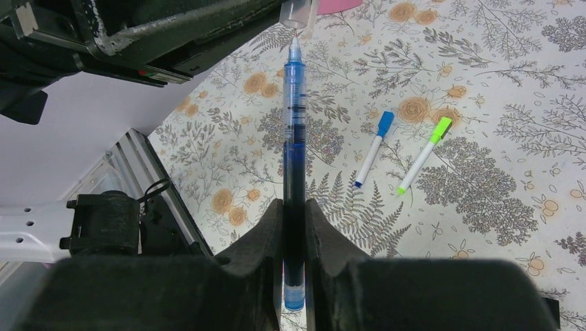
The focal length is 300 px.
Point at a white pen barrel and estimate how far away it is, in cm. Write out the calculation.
Pixel: (369, 160)
Endpoints: (357, 186), (380, 135)
Size in the image = sqrt((380 - 357)^2 + (186 - 135)^2) = 56 px
Actual size: about 7.2 cm
Distance from the camera = focal length * actual size / size in the image = 300 * 7.2 / 56 = 38.6 cm
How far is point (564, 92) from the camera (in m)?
0.324
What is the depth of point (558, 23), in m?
0.357
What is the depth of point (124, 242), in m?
0.350
